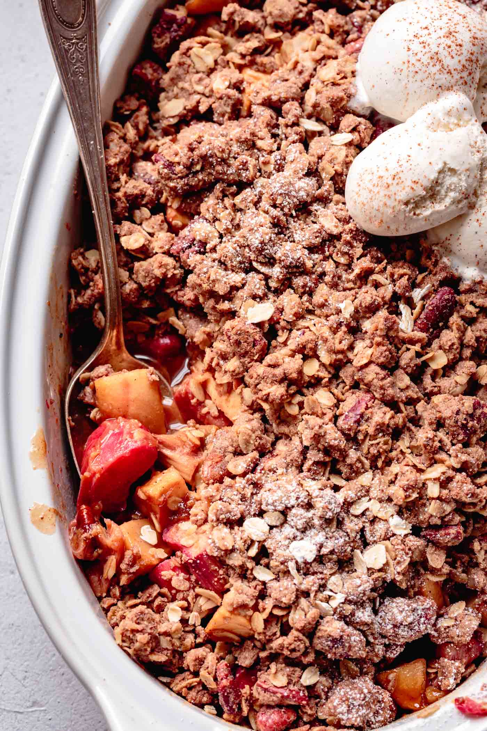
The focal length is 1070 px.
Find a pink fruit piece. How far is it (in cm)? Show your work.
Pixel: (114, 462)
Edge pixels: (92, 504), (137, 421)
Size in the image = sqrt((137 - 92)^2 + (504 - 421)^2) = 94 px
True size: about 3.5 cm
Depth = focal length * true size / size in the image = 1070 * 3.5 / 94 = 39.8 cm
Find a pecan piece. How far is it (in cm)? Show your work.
Pixel: (437, 311)
Edge pixels: (421, 332), (453, 290)
Size in the image = sqrt((453 - 421)^2 + (332 - 290)^2) = 53 px
True size: about 1.9 cm
Depth = focal length * true size / size in the image = 1070 * 1.9 / 53 = 38.4 cm
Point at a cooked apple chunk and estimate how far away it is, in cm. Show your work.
Pixel: (132, 398)
Edge pixels: (96, 380), (164, 413)
Size in the image = sqrt((164 - 96)^2 + (413 - 380)^2) = 76 px
True size: about 2.9 cm
Depth = focal length * true size / size in the image = 1070 * 2.9 / 76 = 40.8 cm
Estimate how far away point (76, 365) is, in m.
0.420
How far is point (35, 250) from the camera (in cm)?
39.6
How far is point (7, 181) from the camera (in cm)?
46.5
